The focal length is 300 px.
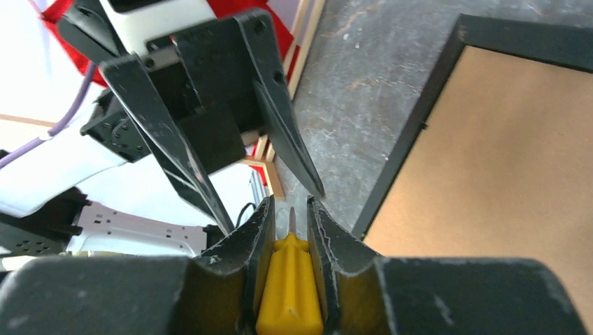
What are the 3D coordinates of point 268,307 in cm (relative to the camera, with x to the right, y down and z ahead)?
(-0.7, 3.4, 7.4)

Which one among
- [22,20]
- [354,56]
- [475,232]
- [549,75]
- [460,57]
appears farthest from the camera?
[22,20]

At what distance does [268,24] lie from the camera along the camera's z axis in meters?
0.186

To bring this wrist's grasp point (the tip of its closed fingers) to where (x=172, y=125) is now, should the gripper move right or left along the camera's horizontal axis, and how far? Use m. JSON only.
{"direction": "left", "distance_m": 0.070}

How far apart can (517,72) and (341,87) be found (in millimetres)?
273

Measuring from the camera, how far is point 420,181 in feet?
0.820

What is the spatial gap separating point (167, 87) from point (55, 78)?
1.927 ft

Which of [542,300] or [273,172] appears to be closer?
[542,300]

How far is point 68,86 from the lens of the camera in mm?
624

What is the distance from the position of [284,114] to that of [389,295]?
166 mm

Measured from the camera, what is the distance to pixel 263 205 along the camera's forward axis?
4.95 inches

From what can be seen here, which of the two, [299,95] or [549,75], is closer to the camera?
[549,75]

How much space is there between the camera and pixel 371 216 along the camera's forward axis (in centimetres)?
29.8

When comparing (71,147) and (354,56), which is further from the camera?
(354,56)

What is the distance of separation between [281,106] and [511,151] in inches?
5.68

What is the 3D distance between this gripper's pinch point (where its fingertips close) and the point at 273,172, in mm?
517

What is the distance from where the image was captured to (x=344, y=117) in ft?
1.387

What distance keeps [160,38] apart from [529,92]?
0.226 m

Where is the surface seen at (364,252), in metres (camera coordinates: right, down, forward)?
(0.018, 0.022, 0.079)

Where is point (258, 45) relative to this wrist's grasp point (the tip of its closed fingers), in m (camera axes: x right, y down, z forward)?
(-0.021, -0.093, 0.038)

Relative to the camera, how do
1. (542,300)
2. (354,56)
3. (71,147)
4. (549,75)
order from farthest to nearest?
(354,56) > (71,147) > (549,75) > (542,300)

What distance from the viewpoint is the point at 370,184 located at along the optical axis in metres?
0.346

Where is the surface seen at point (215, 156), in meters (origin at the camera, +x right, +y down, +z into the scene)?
(-0.059, -0.009, 0.226)

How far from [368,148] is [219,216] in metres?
0.237

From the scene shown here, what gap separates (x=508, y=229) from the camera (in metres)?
0.179

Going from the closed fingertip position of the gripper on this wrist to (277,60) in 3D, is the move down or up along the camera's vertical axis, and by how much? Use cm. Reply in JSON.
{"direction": "up", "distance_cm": 8.6}

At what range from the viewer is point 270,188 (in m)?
0.616
